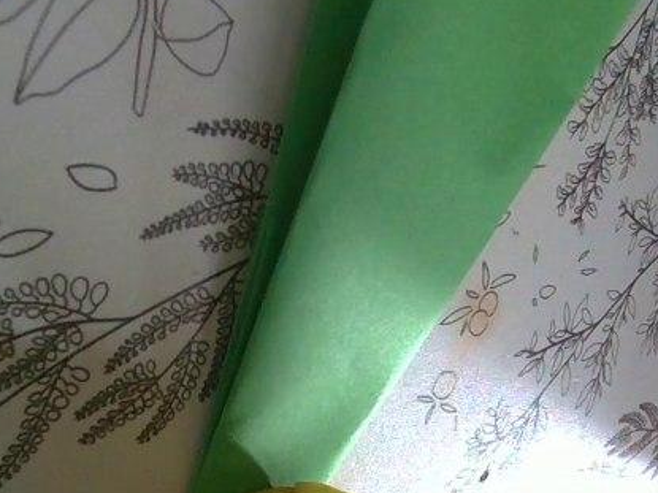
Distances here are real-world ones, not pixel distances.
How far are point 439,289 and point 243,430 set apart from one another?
0.124 ft

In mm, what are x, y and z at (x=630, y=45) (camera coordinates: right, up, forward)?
(58, 39, 127)

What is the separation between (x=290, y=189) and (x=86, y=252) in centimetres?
2.8

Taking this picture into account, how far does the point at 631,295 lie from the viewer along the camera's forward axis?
0.146 metres

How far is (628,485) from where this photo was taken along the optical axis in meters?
0.165

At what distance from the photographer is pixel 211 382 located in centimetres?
8.0

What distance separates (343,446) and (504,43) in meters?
0.062

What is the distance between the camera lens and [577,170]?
123 mm

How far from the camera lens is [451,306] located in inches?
4.24

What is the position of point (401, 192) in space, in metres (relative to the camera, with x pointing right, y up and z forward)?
(0.010, 0.007, 0.088)

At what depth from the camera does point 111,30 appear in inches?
2.59

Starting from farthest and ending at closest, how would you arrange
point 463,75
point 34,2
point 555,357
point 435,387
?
1. point 555,357
2. point 435,387
3. point 463,75
4. point 34,2

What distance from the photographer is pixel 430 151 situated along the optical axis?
88 mm

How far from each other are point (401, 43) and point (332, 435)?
5.6 cm

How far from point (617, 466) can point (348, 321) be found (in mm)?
110

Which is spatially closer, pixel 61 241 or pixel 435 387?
pixel 61 241

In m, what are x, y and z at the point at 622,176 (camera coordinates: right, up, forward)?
(0.061, 0.014, 0.134)

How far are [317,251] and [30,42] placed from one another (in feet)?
0.136

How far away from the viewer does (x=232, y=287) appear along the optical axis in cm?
8.0

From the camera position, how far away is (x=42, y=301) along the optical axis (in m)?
0.065

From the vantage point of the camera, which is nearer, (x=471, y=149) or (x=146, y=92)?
(x=146, y=92)

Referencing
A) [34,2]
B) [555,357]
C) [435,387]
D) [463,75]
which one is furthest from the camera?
[555,357]

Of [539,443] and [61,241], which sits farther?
[539,443]
